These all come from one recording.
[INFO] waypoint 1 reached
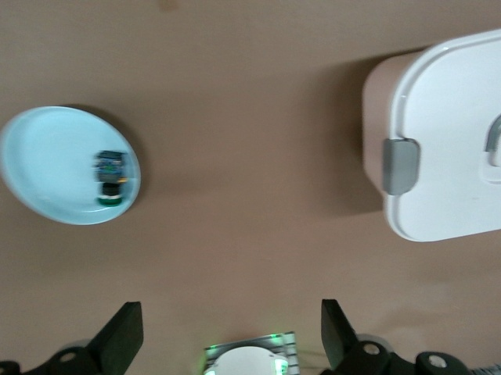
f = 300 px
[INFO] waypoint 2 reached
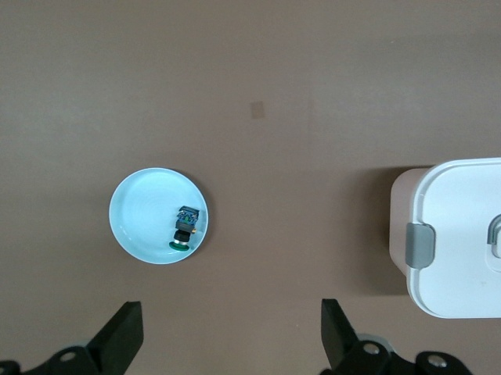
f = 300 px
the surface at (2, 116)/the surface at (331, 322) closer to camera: the surface at (331, 322)
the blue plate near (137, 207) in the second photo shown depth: 578 mm
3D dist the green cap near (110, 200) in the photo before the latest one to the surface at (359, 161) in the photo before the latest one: 391 mm
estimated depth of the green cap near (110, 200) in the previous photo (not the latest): 452 mm
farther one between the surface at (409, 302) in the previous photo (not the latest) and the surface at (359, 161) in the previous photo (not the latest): the surface at (409, 302) in the previous photo (not the latest)
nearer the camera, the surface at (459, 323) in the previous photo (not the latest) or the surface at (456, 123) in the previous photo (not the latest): the surface at (456, 123) in the previous photo (not the latest)
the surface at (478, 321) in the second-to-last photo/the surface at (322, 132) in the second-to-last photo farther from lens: the surface at (478, 321) in the second-to-last photo
